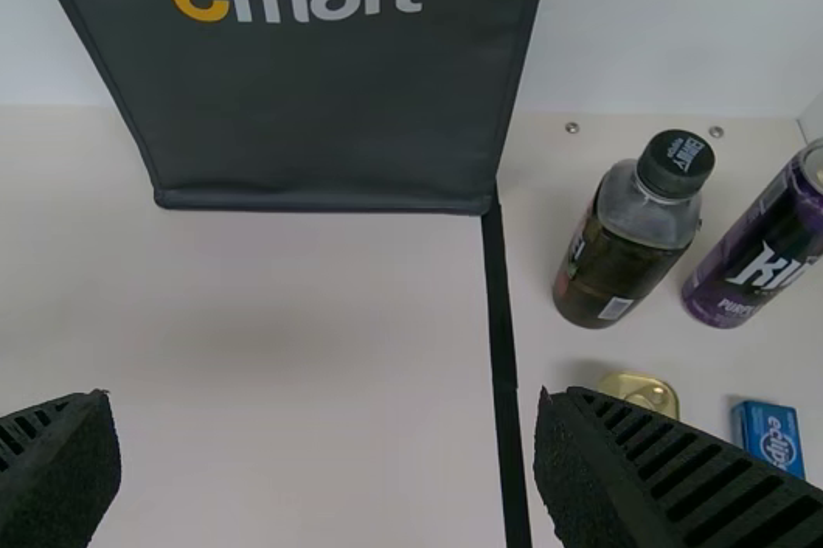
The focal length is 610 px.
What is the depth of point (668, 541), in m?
0.073
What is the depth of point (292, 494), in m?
0.439
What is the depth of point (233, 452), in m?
0.452
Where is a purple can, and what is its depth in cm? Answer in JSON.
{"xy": [812, 204], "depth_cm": 36.6}
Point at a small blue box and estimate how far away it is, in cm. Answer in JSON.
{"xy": [764, 429], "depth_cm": 43.3}
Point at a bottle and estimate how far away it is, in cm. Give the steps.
Pixel: (640, 221)
Endpoints: (590, 207), (682, 252)
Apparent size = √((682 − 590)² + (252 − 207)²) = 102 px
True size ≈ 6.6 cm
Distance from the camera = focal length × true size ÷ apparent size = 610 × 6.6 ÷ 102 = 39.5 cm
